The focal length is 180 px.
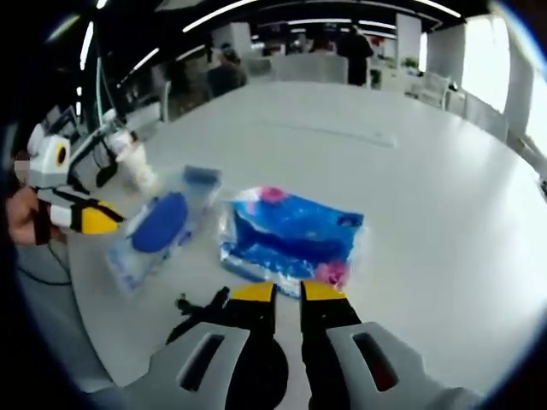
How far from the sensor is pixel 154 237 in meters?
0.192

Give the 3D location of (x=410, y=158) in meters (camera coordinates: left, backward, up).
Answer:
(-0.233, -0.263, 0.077)

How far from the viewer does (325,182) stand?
0.785ft

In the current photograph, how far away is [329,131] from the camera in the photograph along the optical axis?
0.343 metres

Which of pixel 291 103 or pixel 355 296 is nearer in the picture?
pixel 355 296

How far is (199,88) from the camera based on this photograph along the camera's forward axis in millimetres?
3008

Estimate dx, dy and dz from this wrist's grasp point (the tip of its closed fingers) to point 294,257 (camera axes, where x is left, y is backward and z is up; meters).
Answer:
(0.000, -0.037, 0.002)

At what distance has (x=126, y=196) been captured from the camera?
0.278m

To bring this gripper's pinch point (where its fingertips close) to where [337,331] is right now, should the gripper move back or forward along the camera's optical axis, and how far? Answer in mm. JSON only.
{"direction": "back", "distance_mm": 75}

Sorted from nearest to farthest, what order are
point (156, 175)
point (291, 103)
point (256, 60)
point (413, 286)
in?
1. point (413, 286)
2. point (156, 175)
3. point (291, 103)
4. point (256, 60)

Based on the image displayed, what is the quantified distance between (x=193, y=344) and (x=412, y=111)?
72.8 cm

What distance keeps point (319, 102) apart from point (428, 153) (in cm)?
35.2

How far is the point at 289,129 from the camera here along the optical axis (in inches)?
14.38

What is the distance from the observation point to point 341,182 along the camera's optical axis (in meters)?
0.236

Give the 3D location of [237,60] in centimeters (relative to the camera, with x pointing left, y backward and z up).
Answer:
(82.0, -250.6, 257.0)

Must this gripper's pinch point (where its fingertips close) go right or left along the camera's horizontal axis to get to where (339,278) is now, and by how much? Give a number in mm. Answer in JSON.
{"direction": "right", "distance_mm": 40}

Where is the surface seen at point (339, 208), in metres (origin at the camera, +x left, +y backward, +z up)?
(-0.068, -0.206, -0.009)

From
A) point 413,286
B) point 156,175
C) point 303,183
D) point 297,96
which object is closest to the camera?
point 413,286

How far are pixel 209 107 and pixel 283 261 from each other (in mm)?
706

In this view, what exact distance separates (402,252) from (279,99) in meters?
0.585

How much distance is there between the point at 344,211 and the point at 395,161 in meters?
0.153

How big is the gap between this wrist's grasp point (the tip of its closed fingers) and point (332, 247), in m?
0.042

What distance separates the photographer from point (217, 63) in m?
2.542

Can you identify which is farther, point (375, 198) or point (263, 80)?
point (263, 80)

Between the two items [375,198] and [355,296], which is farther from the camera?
[375,198]

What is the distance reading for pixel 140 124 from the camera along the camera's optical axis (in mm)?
1372

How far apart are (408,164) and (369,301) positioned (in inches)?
9.50
